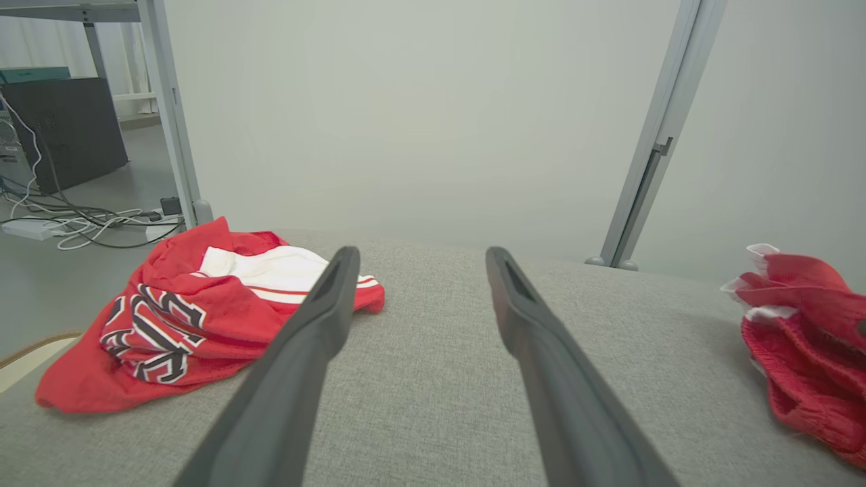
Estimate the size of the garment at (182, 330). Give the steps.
Real size: about 22.6 cm
Opposite edges: (111, 411), (269, 232)
Apparent size = sqrt((269 - 111)^2 + (411 - 232)^2) = 239 px
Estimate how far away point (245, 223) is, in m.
0.838
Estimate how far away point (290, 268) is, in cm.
31.8
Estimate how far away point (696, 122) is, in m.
0.579
